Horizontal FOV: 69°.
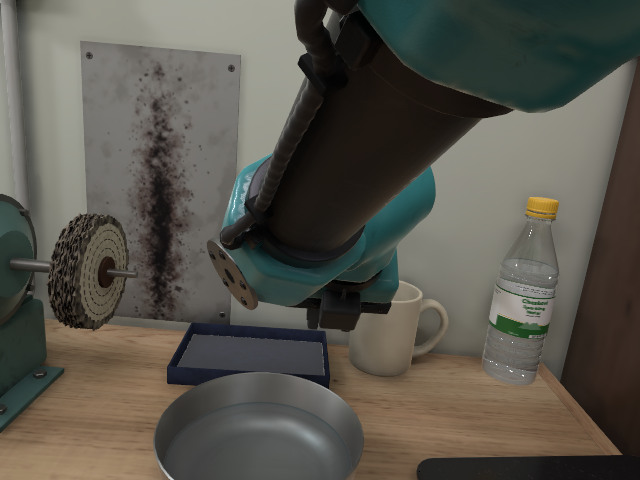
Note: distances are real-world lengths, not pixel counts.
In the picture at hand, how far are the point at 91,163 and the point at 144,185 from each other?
2.61 inches

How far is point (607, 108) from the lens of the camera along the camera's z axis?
0.528 m

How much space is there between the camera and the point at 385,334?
0.519 meters

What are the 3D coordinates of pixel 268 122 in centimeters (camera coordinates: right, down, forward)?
(-6.0, -13.6, 54.0)

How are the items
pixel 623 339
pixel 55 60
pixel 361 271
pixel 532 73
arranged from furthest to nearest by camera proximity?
pixel 55 60
pixel 623 339
pixel 361 271
pixel 532 73

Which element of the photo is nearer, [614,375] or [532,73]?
[532,73]

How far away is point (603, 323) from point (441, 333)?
18.1 centimetres

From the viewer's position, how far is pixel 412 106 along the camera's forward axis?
0.117 meters

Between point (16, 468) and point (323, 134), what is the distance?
0.382 m

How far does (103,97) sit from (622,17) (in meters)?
0.564

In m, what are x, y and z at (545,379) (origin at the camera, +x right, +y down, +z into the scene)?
(0.273, 0.169, 0.565)

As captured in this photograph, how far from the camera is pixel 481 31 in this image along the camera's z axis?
3.11 inches

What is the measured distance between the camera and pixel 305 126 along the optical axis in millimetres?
146

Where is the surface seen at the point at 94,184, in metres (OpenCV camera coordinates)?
(-0.271, -0.067, 0.561)

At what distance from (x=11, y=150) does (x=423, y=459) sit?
566 mm

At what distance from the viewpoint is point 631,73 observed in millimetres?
518

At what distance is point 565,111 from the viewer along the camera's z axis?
530 millimetres

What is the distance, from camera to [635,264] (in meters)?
0.486

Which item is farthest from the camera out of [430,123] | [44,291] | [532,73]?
[44,291]

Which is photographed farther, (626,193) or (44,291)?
(44,291)

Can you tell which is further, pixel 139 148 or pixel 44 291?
pixel 44 291

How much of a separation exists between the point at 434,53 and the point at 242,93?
478 millimetres

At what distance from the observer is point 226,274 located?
287mm
